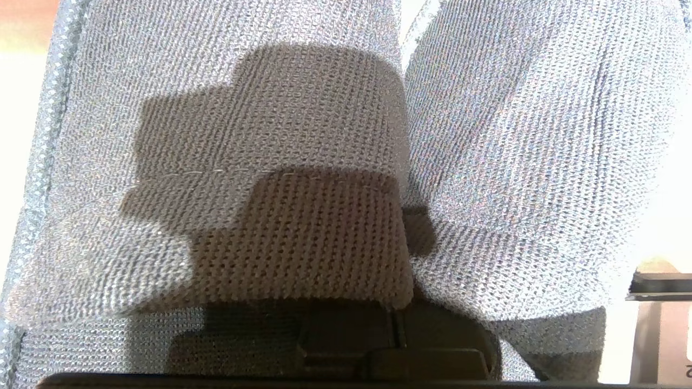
> Checking: how far is point column 645, row 289 from point column 24, row 34? (Unit: meters) Roughly is fine. Digits only.
0.92
> Checking: how far is point column 11, row 45 from point column 6, row 157? (Unit: meters) Roughly is fine. Digits only.
0.18
> Checking: how far is point column 17, row 99 from point column 8, row 126? (Unit: meters) Roughly is fine. Digits only.
0.05
> What's the range from the camera to point column 6, row 157? (Unit: meters) Roughly is fine. Digits only.
0.59
> how far behind point column 645, row 289, depth-wise, is point column 11, row 45? (Unit: meters) Roughly is fine. Digits only.
0.24
> what is distance of point column 8, row 126 to the camera
(Unit: meters) Roughly is fine. Digits only.
0.59
> What's the depth to point column 26, row 93? (Unit: meters) Roughly is fine. Digits only.
0.58
> Estimate depth: point column 24, row 34. (Unit: meters) Roughly is fine. Digits only.
0.57
